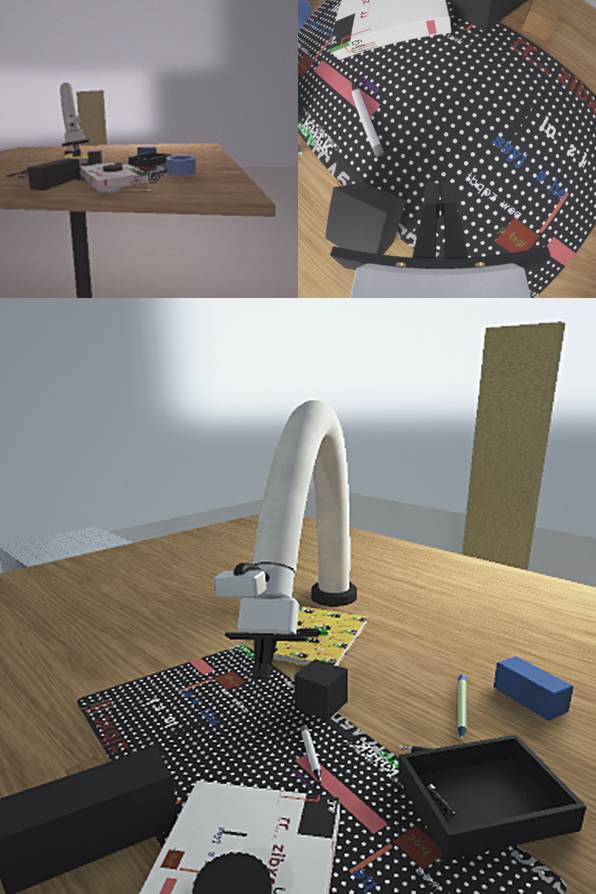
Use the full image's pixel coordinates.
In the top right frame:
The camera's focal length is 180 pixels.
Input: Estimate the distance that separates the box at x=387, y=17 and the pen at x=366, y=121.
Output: Approximately 12.3 cm
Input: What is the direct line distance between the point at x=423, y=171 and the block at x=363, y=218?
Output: Approximately 7.2 cm
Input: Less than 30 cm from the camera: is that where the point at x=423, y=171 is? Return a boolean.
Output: True
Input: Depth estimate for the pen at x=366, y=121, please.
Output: Approximately 16.9 cm
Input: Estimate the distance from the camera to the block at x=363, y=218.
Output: Approximately 12.0 cm
